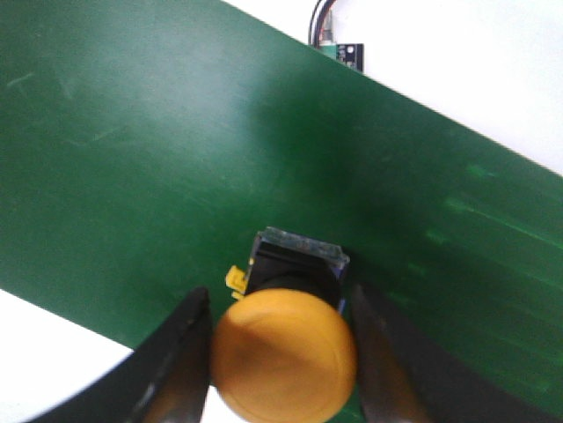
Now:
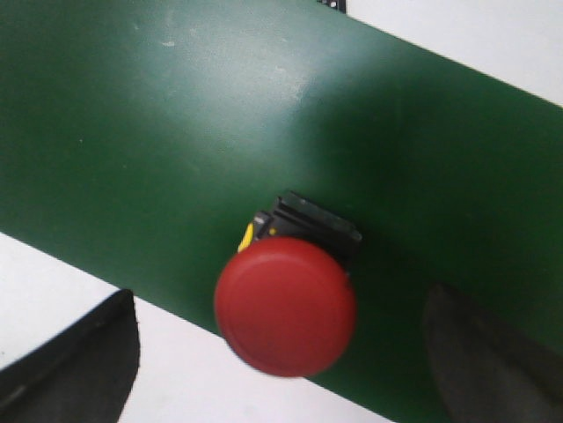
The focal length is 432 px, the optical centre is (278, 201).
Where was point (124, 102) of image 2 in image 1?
[144, 157]
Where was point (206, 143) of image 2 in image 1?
[232, 205]
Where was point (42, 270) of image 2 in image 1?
[22, 307]
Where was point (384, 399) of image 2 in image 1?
out of view
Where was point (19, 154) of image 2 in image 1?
[19, 205]
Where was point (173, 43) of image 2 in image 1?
[203, 100]
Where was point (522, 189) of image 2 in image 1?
[547, 267]
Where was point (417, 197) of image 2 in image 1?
[446, 270]
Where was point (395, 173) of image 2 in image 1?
[426, 245]
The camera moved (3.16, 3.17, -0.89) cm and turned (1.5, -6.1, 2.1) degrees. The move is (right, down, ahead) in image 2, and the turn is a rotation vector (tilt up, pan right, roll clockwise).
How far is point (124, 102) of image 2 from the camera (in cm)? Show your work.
In image 1: (144, 157)
Lens distortion: small
With the camera's turn undone = (144, 157) rotated by (-1.5, 6.1, -2.1) degrees = (192, 173)
Parallax in y = 173 - 102 = 71 px
Pixels from centre = 173 - 201 = -28 px
Depth = (focal length * move down - pixels from centre * move ahead) / parallax = (432 * 3.17 - (-28) * (-0.89)) / 71 = (1369.44 - 24.92) / 71 = 1344.52 / 71 = 18.9 cm
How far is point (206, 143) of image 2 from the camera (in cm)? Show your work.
In image 1: (232, 205)
Lens distortion: small
With the camera's turn undone = (232, 205) rotated by (-1.5, 6.1, -2.1) degrees = (279, 217)
Parallax in y = 217 - 143 = 74 px
Pixels from centre = 217 - 201 = 16 px
Depth = (focal length * move down - pixels from centre * move ahead) / parallax = (432 * 3.17 - 16 * (-0.89)) / 74 = (1369.44 - (-14.24)) / 74 = 1383.68 / 74 = 18.7 cm
